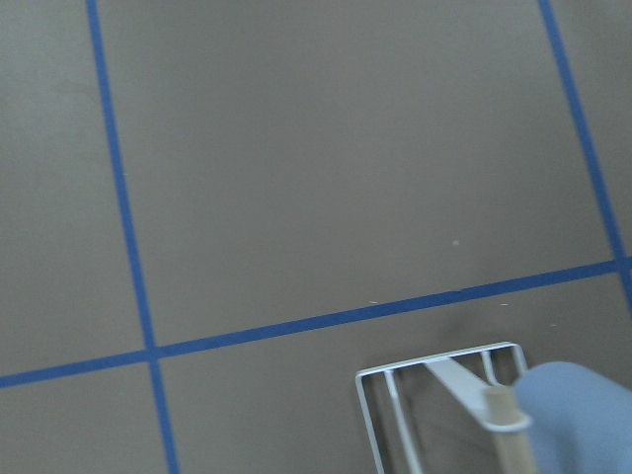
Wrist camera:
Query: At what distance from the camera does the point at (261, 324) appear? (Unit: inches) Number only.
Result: 15.5
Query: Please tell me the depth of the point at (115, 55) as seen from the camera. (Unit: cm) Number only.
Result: 42.9
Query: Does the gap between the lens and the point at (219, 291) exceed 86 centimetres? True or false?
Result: False.
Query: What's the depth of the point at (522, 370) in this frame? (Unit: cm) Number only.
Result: 36.9
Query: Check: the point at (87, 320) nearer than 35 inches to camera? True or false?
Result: True.
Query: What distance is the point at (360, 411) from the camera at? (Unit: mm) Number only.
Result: 380
